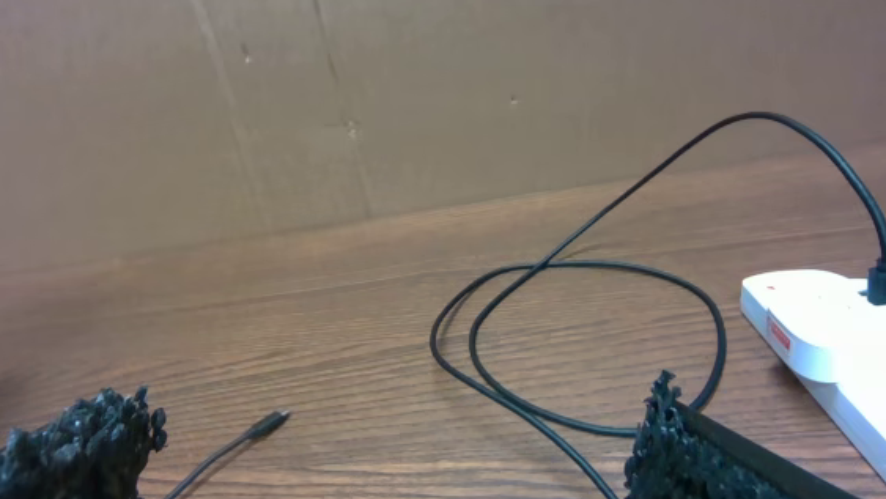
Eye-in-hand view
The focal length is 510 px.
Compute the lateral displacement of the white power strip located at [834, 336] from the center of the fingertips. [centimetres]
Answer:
right: 22.1
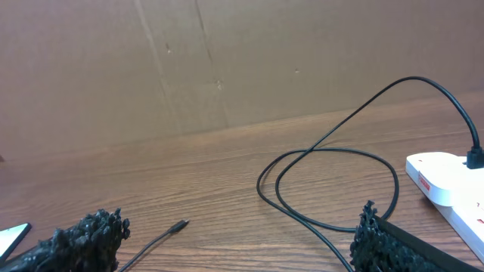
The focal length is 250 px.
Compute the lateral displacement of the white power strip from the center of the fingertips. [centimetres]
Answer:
right: 22.1
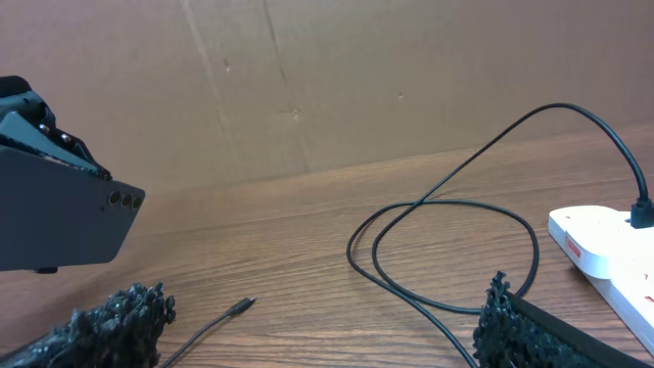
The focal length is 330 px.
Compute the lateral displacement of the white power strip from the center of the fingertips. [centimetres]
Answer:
right: 22.1
